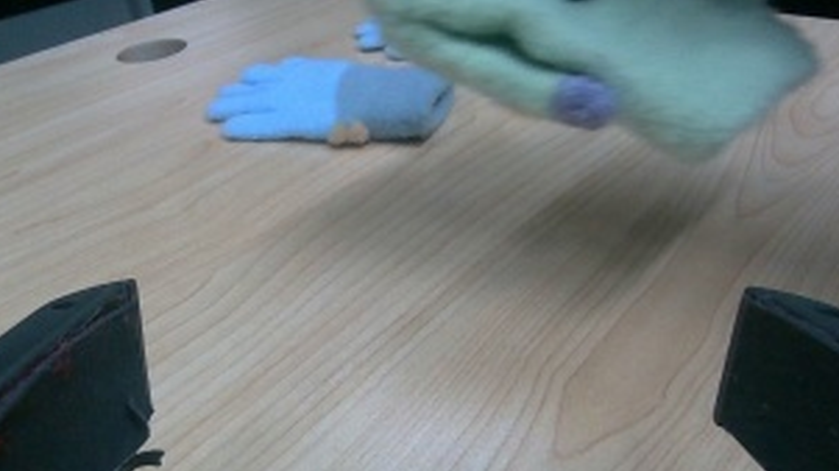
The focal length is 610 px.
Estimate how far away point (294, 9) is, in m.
0.477
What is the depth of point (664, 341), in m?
0.172
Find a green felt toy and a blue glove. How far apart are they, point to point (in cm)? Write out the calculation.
Green felt toy: pixel (664, 34), depth ≈ 15.4 cm
Blue glove: pixel (338, 101), depth ≈ 29.4 cm
Offset across the image ≈ 9.6 cm
Depth offset = 29.4 - 15.4 = 14.0 cm
Total distance = √(offset across the image² + depth offset²) = √(9.6² + 14.0²) = 17.0 cm
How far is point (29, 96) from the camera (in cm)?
38.2
